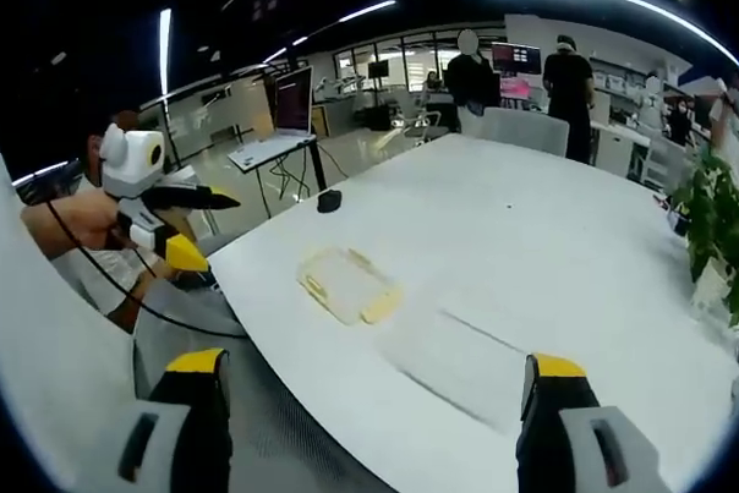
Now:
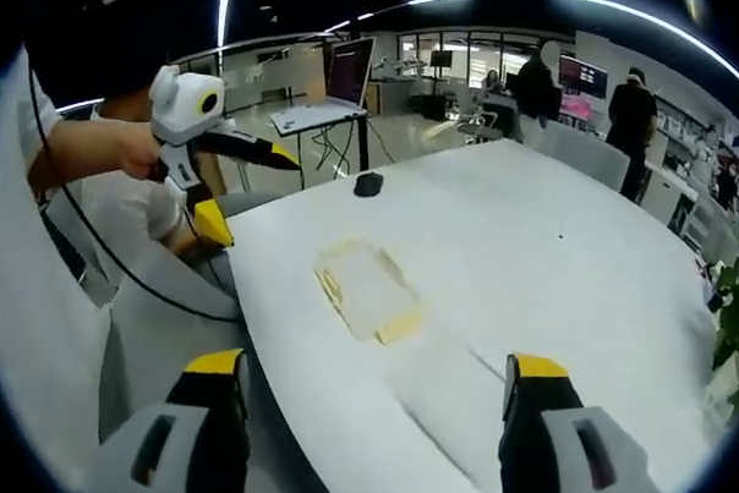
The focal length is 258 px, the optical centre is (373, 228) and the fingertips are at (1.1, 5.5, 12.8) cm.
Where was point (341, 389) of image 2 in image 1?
[342, 367]
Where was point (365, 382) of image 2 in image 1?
[360, 356]
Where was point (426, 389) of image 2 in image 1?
[414, 351]
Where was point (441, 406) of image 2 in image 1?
[430, 361]
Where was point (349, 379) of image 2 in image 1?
[346, 358]
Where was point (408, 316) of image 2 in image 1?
[383, 297]
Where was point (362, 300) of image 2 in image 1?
[345, 293]
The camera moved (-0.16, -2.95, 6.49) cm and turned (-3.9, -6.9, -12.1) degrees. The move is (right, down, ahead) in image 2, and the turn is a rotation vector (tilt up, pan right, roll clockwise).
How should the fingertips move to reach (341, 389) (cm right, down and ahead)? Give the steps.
In image 1: (342, 367)
Lens distortion: too large to triangulate
Depth by eye ≈ 24.7 cm
Right of the camera ≈ -3.5 cm
Down from the camera ≈ 18.0 cm
From the fingertips = (right, down, depth) - fingertips = (-3.5, 18.0, 24.7) - (1.1, 5.5, 12.8) = (-4.6, 12.5, 11.9) cm
Between the fingers? no
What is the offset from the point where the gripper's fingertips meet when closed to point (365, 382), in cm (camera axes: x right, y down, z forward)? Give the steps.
In image 1: (360, 356)
Lens distortion: too large to triangulate
Depth by eye ≈ 25.4 cm
Right of the camera ≈ -0.9 cm
Down from the camera ≈ 17.3 cm
From the fingertips = (right, down, depth) - fingertips = (-0.9, 17.3, 25.4) - (1.1, 5.5, 12.8) = (-2.0, 11.8, 12.6) cm
Between the fingers? no
